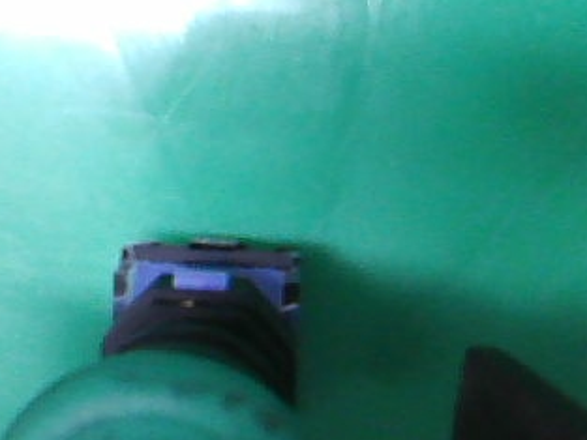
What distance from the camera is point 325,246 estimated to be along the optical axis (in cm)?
17.3

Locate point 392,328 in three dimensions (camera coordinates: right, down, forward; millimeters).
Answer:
(18, 20, 175)

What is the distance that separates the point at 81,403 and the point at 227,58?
0.281ft

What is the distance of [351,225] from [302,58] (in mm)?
32

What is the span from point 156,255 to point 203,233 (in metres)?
0.014

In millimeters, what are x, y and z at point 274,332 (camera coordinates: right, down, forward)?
(-3, 17, 143)

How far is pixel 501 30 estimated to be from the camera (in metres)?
0.169

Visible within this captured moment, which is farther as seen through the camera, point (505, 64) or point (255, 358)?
point (505, 64)

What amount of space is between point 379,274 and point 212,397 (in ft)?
0.259

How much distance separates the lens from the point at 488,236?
173 millimetres

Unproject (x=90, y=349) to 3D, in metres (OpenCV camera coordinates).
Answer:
(-0.039, 0.025, 0.174)

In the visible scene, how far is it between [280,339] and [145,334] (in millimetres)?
25

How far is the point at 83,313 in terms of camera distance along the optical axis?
0.569 ft

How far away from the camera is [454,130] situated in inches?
6.73

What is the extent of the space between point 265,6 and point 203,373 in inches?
3.42

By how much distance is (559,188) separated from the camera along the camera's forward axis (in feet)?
0.567

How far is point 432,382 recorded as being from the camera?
0.176 metres

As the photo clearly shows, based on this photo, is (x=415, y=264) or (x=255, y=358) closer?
(x=255, y=358)

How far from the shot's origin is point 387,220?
0.566 ft

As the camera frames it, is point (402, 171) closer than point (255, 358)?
No

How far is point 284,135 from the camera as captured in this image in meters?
0.170
